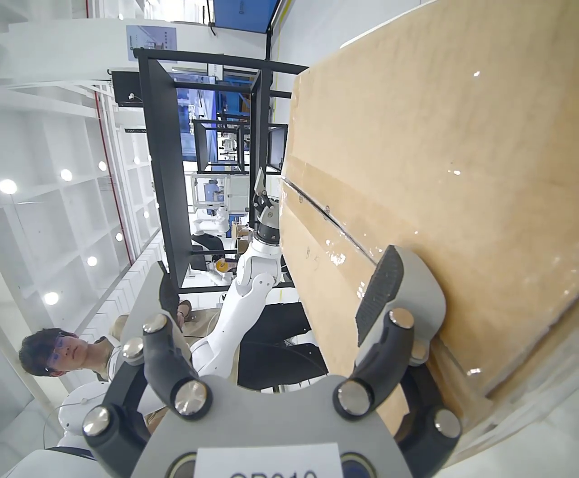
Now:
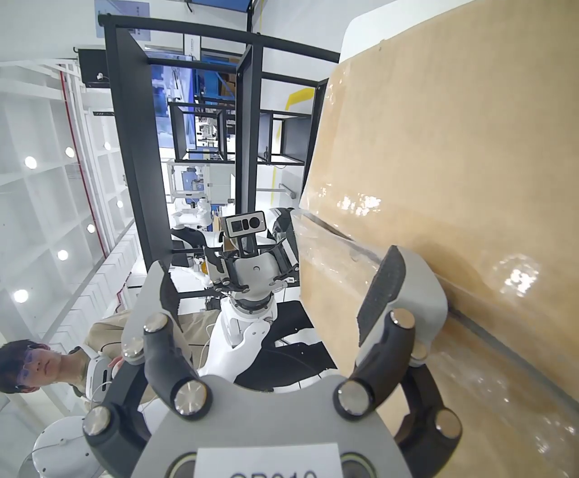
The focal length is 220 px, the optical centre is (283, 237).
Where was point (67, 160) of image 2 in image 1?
[100, 173]
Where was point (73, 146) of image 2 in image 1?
[105, 160]
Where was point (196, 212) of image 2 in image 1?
[215, 220]
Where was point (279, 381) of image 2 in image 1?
[287, 379]
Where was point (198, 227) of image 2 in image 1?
[217, 234]
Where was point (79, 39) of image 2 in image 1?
[112, 62]
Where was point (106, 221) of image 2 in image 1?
[133, 230]
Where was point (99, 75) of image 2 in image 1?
[131, 95]
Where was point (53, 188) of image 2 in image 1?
[86, 199]
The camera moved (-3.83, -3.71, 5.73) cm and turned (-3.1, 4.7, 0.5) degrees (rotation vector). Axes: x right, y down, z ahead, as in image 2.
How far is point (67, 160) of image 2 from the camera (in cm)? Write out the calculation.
Same point in image 1: (100, 173)
Lens distortion: too large to triangulate
Estimated depth ≈ 402.4 cm
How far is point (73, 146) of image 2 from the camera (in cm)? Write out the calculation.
Same point in image 1: (105, 160)
Lens distortion: too large to triangulate
Estimated depth ≈ 405.0 cm
